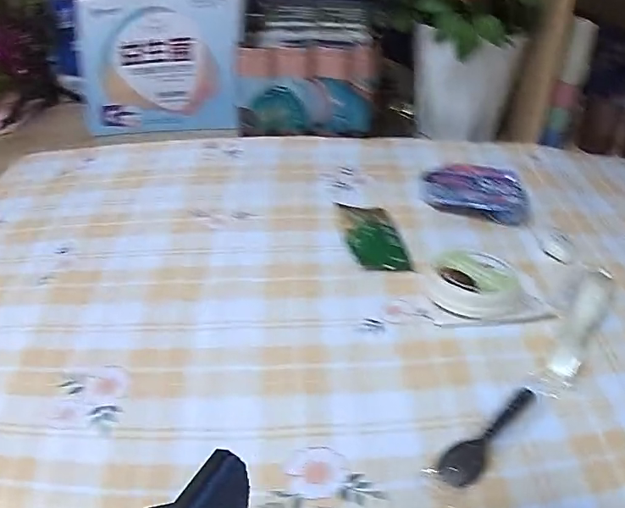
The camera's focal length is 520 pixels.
nearest to cam (the black spoon located at (485, 443)|the blue-purple packet located at (477, 193)) ... the black spoon
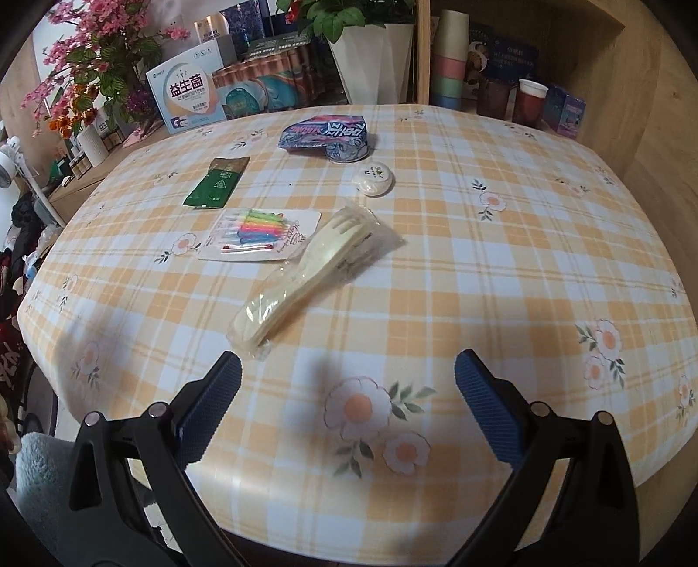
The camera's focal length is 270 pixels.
nearest to cam (pixel (524, 405)|the table located at (502, 271)) ... pixel (524, 405)
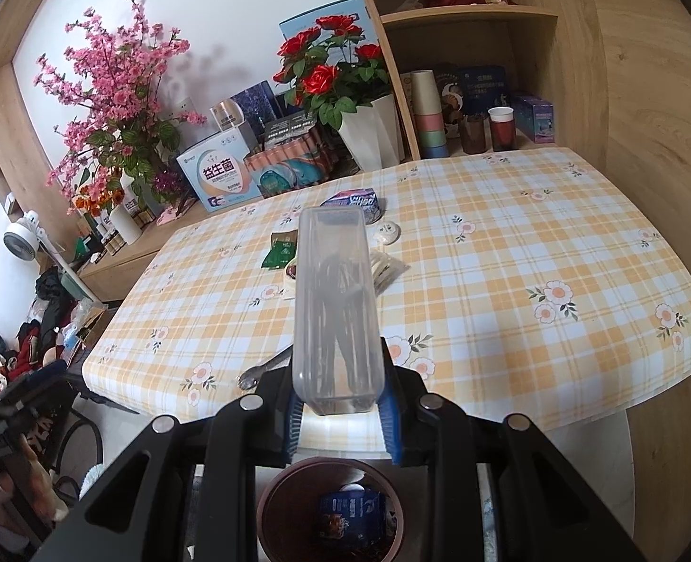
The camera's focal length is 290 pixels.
nearest to cam (the bin located at (273, 508)|pixel (156, 230)) ... the bin located at (273, 508)
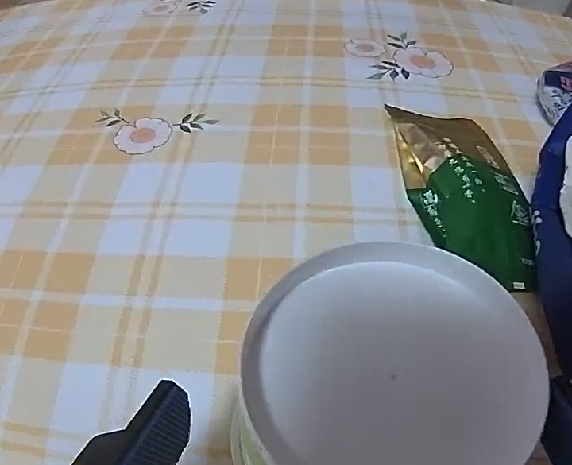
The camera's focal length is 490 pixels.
nearest to cam (the white lid located at (392, 403)|the green packet located at (465, 197)) ... the white lid
